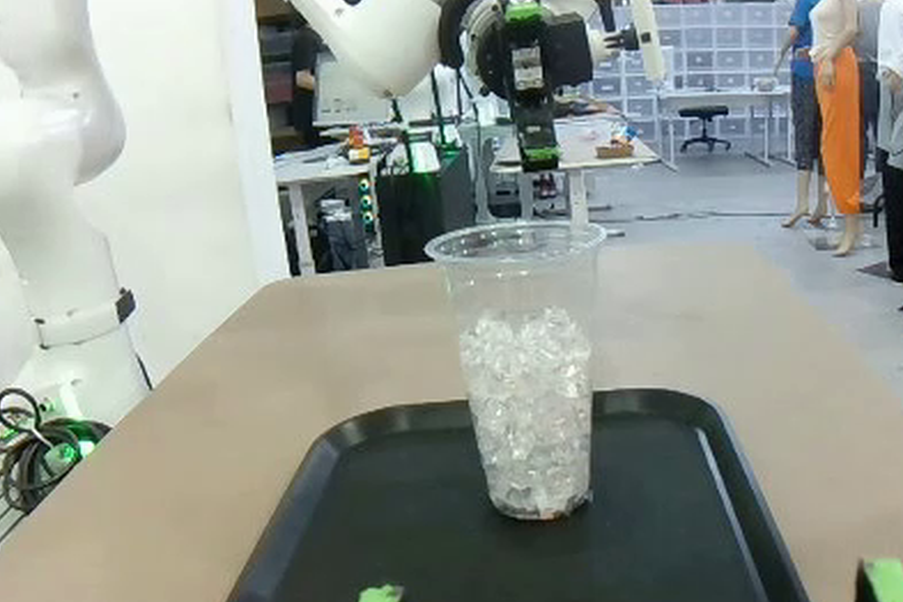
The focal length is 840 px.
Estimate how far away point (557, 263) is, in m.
0.386
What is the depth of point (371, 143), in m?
3.117
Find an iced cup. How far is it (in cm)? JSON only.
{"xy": [520, 281], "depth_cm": 39.0}
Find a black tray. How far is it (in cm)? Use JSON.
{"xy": [658, 598], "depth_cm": 34.9}
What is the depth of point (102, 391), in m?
0.807
